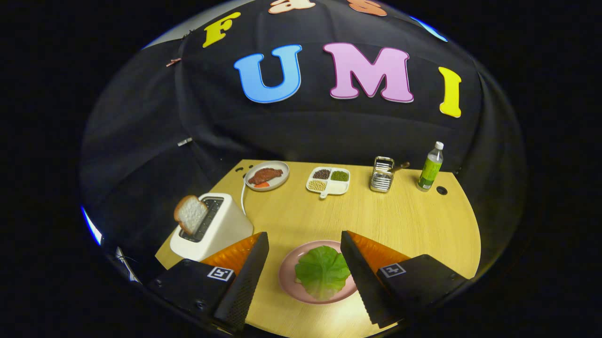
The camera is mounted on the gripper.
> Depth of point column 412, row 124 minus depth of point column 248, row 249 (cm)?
39.8 centimeters
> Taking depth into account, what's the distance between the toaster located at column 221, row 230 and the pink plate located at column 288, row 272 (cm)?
18.8 centimeters
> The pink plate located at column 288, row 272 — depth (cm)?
28.9 centimeters
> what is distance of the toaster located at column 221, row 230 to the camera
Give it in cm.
27.3 centimeters
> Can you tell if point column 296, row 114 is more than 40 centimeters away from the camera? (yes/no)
yes
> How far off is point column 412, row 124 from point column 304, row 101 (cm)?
47.2 centimeters
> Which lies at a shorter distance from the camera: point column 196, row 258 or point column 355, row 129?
point column 196, row 258
